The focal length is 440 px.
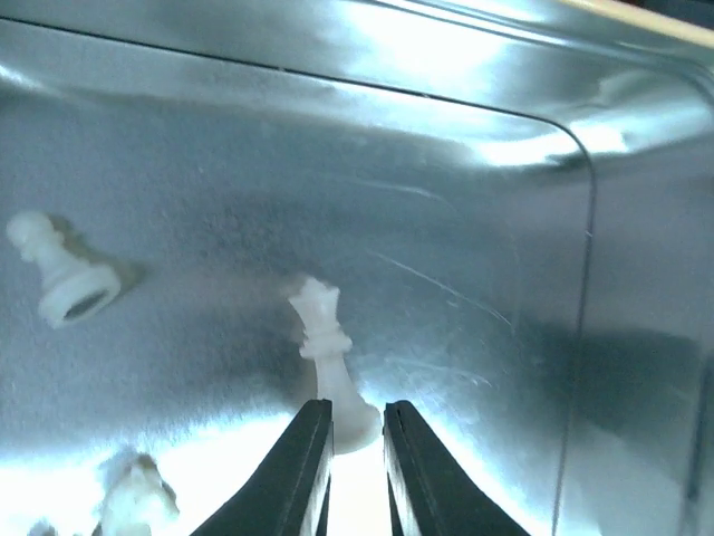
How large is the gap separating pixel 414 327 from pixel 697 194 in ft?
0.241

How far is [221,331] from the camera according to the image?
0.109m

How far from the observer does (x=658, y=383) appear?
103 millimetres

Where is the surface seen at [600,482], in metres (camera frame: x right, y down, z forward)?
(0.068, 0.058, 0.118)

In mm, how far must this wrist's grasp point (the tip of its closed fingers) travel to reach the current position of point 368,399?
25

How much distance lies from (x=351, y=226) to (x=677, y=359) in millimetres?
83

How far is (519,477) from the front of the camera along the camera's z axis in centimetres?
13.4

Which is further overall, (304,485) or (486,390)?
(486,390)

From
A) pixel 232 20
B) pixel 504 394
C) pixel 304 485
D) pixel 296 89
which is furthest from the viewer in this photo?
pixel 504 394

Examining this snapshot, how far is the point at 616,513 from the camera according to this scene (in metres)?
0.112

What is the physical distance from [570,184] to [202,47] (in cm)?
10.8

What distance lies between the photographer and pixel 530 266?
0.430 ft

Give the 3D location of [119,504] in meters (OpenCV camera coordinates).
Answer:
(-0.054, 0.054, 0.099)

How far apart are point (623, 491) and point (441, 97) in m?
0.113

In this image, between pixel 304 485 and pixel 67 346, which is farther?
pixel 67 346

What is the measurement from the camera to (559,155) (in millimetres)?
130

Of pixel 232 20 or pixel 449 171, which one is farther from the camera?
pixel 449 171

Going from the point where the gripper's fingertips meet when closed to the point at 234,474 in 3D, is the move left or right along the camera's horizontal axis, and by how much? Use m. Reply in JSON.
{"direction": "left", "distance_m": 0.032}

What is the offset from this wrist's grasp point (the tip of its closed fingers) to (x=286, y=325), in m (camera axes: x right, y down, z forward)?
(-0.019, -0.020, 0.018)

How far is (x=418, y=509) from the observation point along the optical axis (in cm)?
5.8

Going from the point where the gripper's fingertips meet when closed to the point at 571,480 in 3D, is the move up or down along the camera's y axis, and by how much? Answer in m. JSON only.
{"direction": "down", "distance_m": 0.028}

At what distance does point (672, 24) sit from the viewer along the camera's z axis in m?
0.073

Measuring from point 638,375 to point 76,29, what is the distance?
0.516ft

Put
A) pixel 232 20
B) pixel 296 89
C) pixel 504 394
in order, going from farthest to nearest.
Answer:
pixel 504 394, pixel 296 89, pixel 232 20

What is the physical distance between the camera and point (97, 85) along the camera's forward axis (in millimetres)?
100

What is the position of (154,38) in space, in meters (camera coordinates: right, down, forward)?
(-0.046, -0.053, 0.100)

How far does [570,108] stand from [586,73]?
2.3cm
